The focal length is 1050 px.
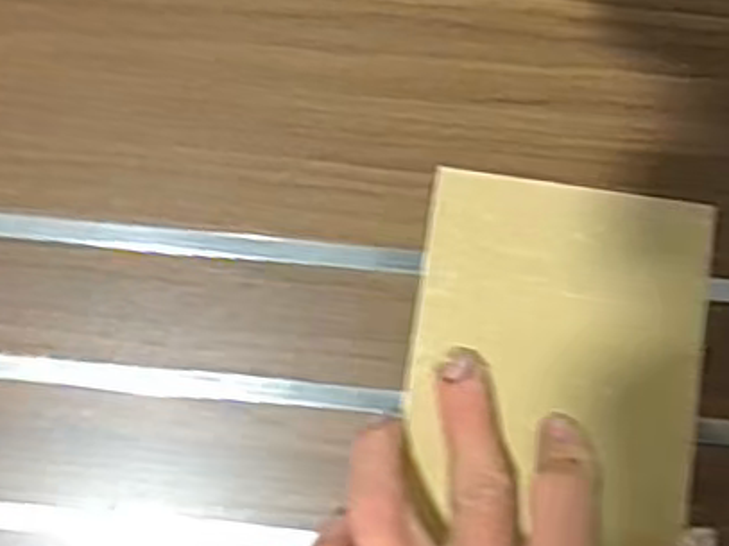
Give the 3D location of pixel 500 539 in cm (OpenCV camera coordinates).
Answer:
(4.1, 8.1, 32.2)

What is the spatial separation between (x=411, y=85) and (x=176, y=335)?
125 mm

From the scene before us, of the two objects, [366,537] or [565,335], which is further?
[565,335]

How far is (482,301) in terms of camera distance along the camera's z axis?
36.8 cm

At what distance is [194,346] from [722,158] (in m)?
0.20

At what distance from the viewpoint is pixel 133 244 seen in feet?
1.23

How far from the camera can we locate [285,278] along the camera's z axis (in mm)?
379

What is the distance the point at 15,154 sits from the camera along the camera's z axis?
383 millimetres

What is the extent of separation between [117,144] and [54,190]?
2.8 cm

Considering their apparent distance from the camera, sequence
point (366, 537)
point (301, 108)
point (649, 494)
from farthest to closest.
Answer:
point (301, 108) → point (649, 494) → point (366, 537)

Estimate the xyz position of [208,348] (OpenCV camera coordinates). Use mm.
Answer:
(-55, 27, 374)

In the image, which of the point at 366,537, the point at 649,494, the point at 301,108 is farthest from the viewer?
the point at 301,108

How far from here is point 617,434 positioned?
35.8 centimetres

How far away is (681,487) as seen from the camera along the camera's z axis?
35.2 cm

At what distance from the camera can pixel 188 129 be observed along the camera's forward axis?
0.38 metres

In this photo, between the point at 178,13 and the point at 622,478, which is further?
the point at 178,13

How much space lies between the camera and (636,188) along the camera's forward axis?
38.4cm

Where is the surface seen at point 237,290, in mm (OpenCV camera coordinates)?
(-46, 6, 378)

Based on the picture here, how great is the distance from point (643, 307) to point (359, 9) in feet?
0.49

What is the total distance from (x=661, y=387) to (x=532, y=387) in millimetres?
43

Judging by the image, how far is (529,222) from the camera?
37.4 cm

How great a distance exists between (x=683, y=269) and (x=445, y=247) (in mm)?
83

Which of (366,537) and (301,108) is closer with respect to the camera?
(366,537)
